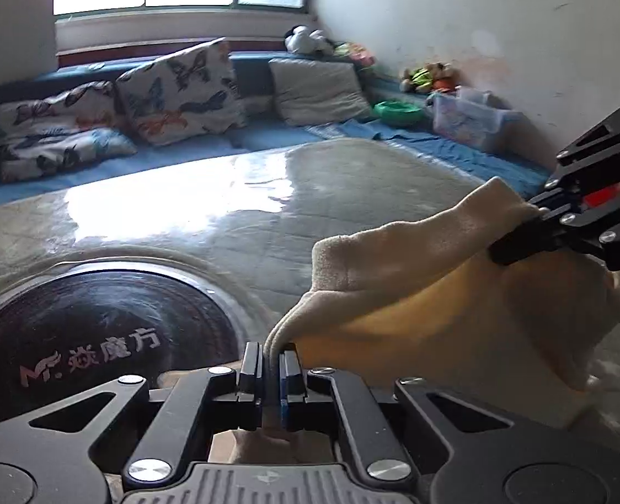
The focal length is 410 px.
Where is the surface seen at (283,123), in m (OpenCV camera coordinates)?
(-0.137, -0.708, 2.194)

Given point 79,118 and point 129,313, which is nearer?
point 129,313

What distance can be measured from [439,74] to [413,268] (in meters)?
2.429

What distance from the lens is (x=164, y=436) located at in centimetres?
7.1

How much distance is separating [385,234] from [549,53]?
221.9cm

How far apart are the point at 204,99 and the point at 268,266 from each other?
5.847 ft

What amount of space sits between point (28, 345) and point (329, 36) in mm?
3279

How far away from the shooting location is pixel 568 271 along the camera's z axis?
0.209m

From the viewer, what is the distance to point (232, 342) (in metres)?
0.305

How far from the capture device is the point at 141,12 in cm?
224.4

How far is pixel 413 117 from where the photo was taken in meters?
2.233

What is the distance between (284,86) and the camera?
2239 millimetres

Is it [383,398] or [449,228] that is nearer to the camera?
[383,398]

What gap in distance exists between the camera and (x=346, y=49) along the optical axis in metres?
2.597

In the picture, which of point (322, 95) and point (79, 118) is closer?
point (79, 118)

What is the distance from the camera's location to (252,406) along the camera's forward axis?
10.4 cm

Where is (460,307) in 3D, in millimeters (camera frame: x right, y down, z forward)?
(81, 29, 209)

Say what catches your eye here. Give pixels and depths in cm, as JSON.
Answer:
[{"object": "big grey quilted table", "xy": [267, 218], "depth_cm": 47.9}, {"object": "cream cloth", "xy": [427, 300], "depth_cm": 20.0}, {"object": "round black hotplate", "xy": [91, 323], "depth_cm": 30.0}]
